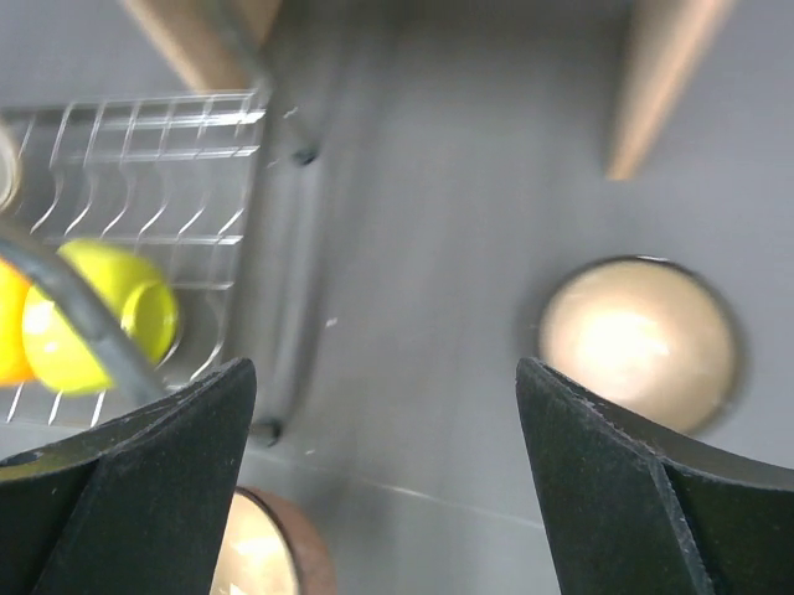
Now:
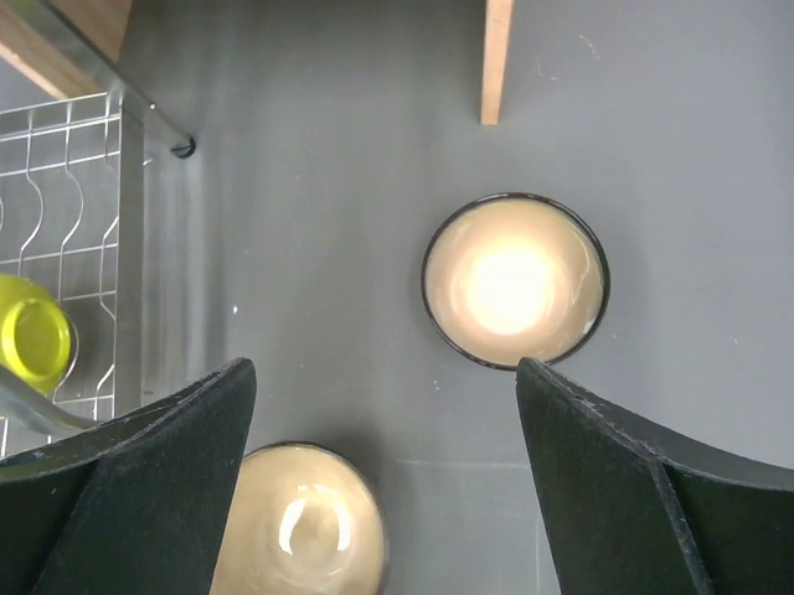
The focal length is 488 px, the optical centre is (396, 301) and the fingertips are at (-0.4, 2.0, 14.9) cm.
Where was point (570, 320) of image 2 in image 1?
[690, 398]
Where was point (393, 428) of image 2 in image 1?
[467, 471]
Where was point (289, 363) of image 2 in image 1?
[376, 387]
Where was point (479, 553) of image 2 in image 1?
out of view
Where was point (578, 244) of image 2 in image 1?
[712, 323]
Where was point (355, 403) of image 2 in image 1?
[436, 440]
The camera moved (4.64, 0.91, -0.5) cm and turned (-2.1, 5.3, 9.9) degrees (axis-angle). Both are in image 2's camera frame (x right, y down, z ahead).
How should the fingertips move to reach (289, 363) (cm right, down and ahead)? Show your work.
Same point in image 1: (376, 387)
Lens distortion: small
Corrected for the turn = (376, 387) rotated by (2.1, -5.3, -9.9) degrees = (345, 375)
Disparity in x = 345 - 289 = 56 px
Pixels from centre = 345 - 396 = -51 px
Depth = (focal length * move right - pixels from centre * move ahead) / disparity = (488 * 4.64 - (-51) * (-0.5)) / 56 = (2264.32 - 25.5) / 56 = 2238.82 / 56 = 40.0 cm
Right of the camera = (x - centre x) * depth / focal length = (289 - 396) * 40.0 / 488 = -8.8 cm
Down from the camera = (y - centre y) * depth / focal length = (363 - 301) * 40.0 / 488 = 5.1 cm
From the fingertips = (right, down, depth) - fingertips = (-8.8, 5.1, 40.0) - (-0.4, 2.0, 14.9) = (-8.4, 3.1, 25.1) cm
Would the fingertips close on that exact spot? no
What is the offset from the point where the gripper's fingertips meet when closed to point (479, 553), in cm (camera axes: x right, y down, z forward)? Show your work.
Same point in image 1: out of view, so can't triangulate
Estimated depth ≈ 35.0 cm
Right of the camera ≈ 6.0 cm
Down from the camera ≈ 18.3 cm
From the fingertips = (right, down, depth) - fingertips = (6.0, 18.3, 35.0) - (-0.4, 2.0, 14.9) = (6.4, 16.3, 20.1) cm
Would the fingertips close on that exact spot? no
